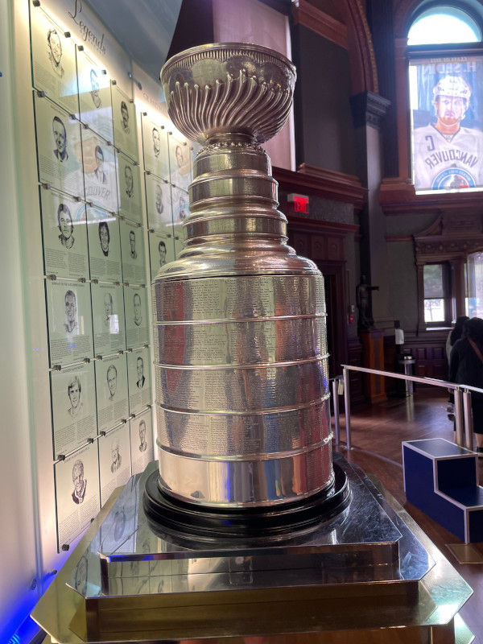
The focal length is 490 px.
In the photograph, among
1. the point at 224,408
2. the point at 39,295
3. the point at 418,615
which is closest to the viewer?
the point at 418,615

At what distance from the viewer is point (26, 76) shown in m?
2.24

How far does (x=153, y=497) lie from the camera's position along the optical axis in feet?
5.29

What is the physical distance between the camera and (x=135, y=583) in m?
1.29

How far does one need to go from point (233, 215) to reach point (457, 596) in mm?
1228

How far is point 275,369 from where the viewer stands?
1.45 m

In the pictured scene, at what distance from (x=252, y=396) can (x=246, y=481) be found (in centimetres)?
26

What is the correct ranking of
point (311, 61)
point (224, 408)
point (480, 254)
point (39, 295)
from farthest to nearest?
point (480, 254), point (311, 61), point (39, 295), point (224, 408)

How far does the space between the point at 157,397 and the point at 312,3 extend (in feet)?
29.3

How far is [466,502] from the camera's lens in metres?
3.28

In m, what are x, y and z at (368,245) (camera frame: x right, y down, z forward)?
(2.45, -1.49, 9.45)

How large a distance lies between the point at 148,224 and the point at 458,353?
3501 mm

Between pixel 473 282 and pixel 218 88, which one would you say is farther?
pixel 473 282

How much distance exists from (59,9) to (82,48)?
10.7 inches

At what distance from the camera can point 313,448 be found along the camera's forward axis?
5.06 feet

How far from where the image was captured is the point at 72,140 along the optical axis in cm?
266

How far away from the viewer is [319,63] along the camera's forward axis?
8.45 meters

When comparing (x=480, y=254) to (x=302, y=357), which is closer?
(x=302, y=357)

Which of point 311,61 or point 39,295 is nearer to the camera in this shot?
point 39,295

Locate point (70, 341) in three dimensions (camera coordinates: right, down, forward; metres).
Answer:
(-0.90, 0.10, 2.59)

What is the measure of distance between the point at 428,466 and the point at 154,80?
3.72m

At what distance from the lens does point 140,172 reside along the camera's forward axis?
12.2 feet

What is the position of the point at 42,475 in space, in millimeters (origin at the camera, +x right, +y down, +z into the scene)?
(-928, 714, 2279)
